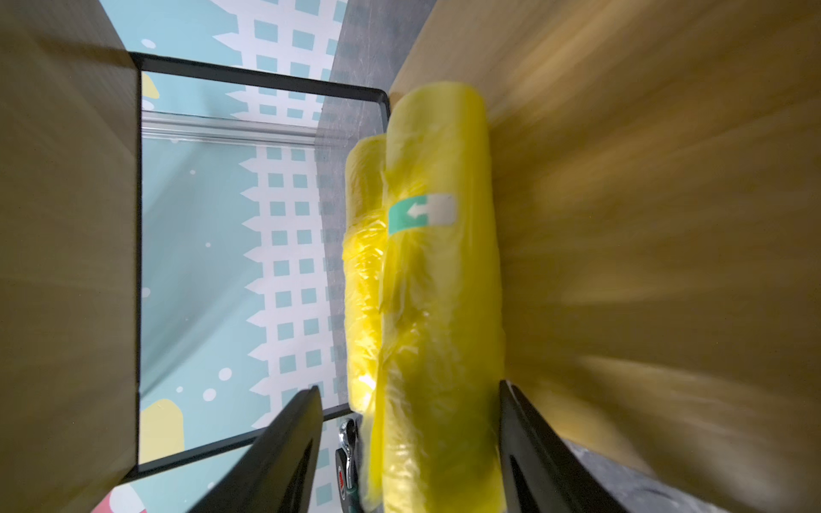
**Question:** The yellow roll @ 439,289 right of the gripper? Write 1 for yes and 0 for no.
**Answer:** 1

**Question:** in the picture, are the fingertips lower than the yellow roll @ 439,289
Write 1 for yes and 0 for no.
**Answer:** 1

